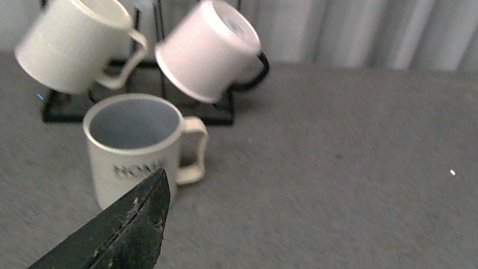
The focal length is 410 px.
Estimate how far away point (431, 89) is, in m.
0.747
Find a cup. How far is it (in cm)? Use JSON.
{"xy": [134, 129], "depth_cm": 41.5}
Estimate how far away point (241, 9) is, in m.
0.541
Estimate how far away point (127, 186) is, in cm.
35.7
